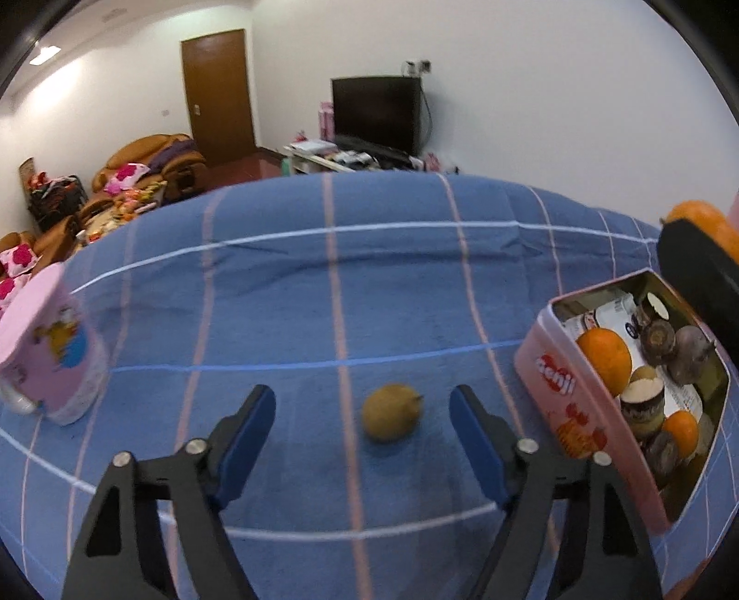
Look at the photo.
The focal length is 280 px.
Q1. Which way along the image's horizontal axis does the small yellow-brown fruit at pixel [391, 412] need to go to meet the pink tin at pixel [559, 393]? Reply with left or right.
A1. right

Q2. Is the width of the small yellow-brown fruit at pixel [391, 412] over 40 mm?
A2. no

